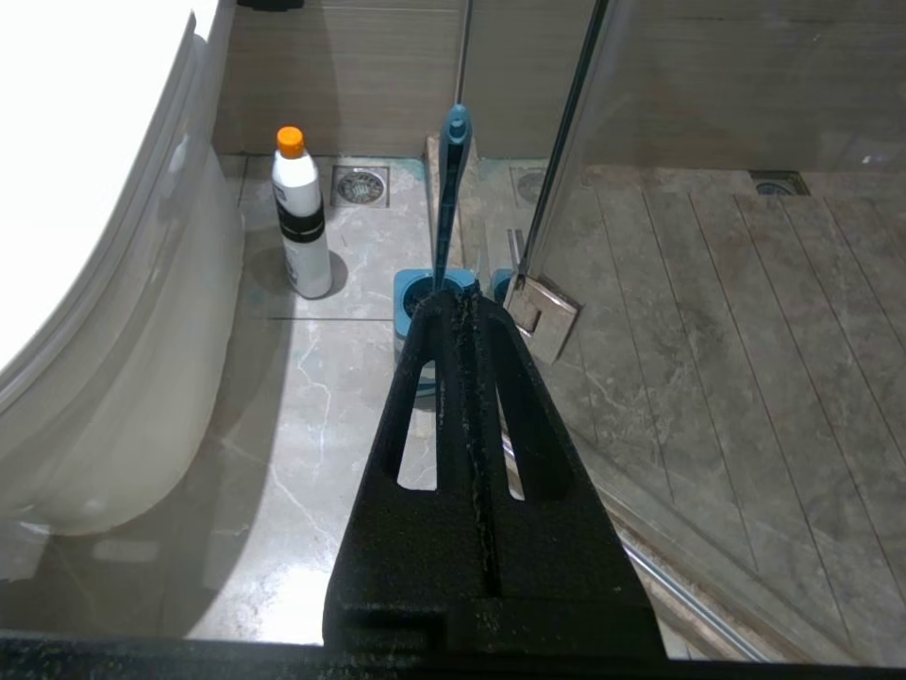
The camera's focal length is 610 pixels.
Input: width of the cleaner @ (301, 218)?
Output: Probably around 60 mm.
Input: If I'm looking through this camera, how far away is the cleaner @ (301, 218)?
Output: I'd say 799 mm.
